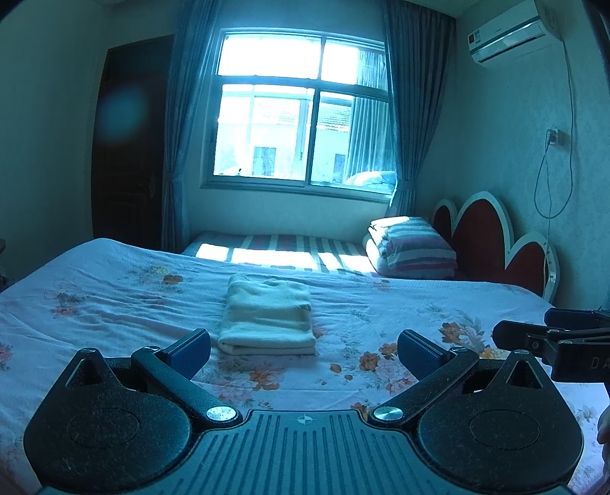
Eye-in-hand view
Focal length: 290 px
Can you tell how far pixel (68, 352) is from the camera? I'd estimate 0.374 metres.
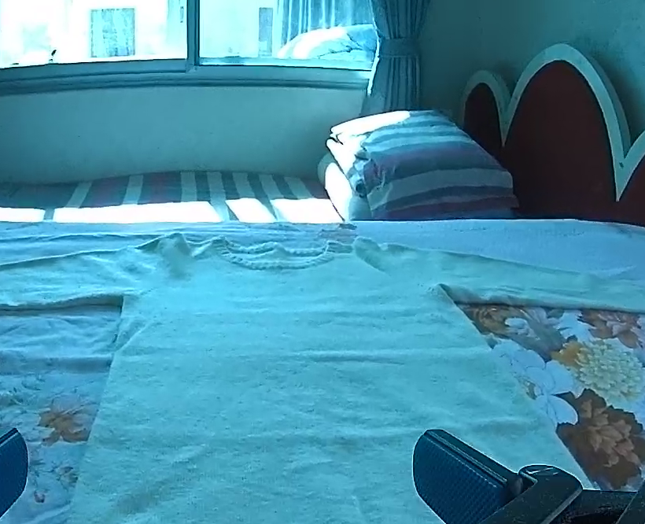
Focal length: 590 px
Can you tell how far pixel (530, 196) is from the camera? I'd estimate 1.938 metres.
